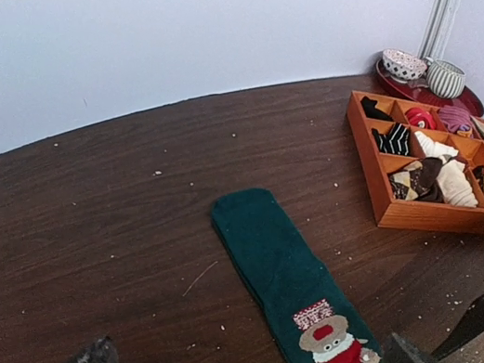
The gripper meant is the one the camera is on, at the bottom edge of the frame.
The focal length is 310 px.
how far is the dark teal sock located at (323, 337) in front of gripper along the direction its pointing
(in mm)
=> 134 mm
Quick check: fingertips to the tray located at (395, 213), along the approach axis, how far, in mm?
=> 261 mm
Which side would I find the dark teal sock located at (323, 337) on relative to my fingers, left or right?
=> right
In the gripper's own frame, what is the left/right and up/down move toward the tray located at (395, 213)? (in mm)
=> 179 mm right and 85 mm down
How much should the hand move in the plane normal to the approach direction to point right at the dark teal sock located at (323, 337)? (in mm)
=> 71 mm right and 156 mm down
